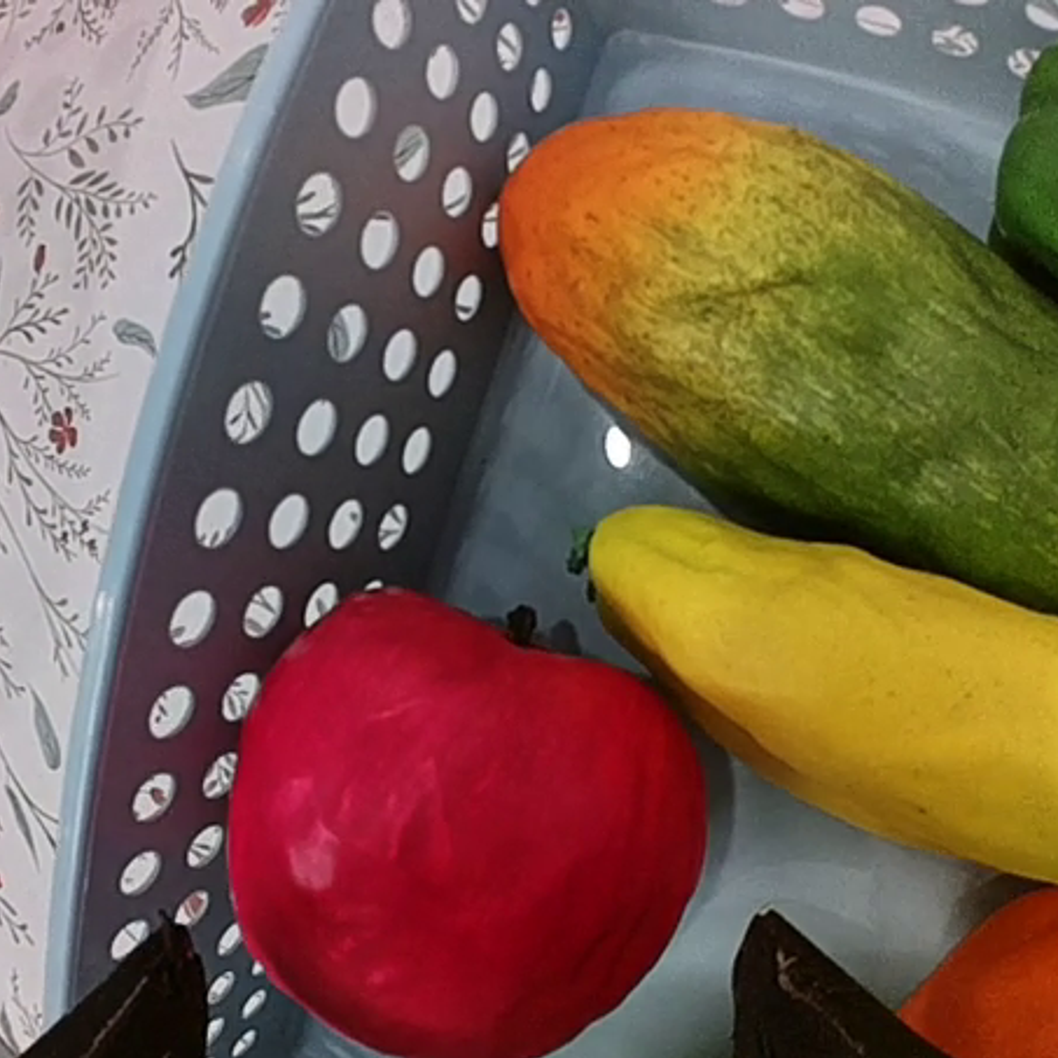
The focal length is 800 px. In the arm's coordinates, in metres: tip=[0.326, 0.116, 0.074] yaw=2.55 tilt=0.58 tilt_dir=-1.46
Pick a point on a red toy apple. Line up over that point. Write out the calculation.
Red toy apple: pixel (470, 806)
Going straight down, the gripper lands at: (467, 961)
Error right in the picture ≈ 0.003 m
Error up in the picture ≈ 0.024 m
Picture right, in the arm's axes = (cos(yaw), sin(yaw)) = (cos(2.55), sin(2.55)) = (-0.830, 0.558)
Picture up, in the arm's axes = (-sin(yaw), cos(yaw)) = (-0.558, -0.830)
Move = error right * picture right + error up * picture up = 0.003 * (-0.830, 0.558) + 0.024 * (-0.558, -0.830) = (-0.016, -0.018) m
Goal = tip + move = (0.326, 0.116) + (-0.016, -0.018) = (0.310, 0.098) m
Distance to move = sqrt((-0.016)^2 + (-0.018)^2) = 0.024 m
Lined up before the move (within 0.02 m)? 0.024 >= 0.02, so no
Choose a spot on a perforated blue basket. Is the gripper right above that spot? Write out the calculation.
Perforated blue basket: pixel (356, 419)
Going straight down, the gripper lands at: (467, 961)
Error right in the picture ≈ -0.027 m
Error up in the picture ≈ 0.074 m
Picture right, in the arm's axes = (cos(yaw), sin(yaw)) = (cos(2.55), sin(2.55)) = (-0.830, 0.558)
Picture up, in the arm's axes = (-sin(yaw), cos(yaw)) = (-0.558, -0.830)
Move = error right * picture right + error up * picture up = -0.027 * (-0.830, 0.558) + 0.074 * (-0.558, -0.830) = (-0.019, -0.076) m
Goal = tip + move = (0.326, 0.116) + (-0.019, -0.076) = (0.307, 0.040) m
Distance to move = sqrt((-0.019)^2 + (-0.076)^2) = 0.078 m
Lined up (within 0.02 m)? 0.078 >= 0.02, so no
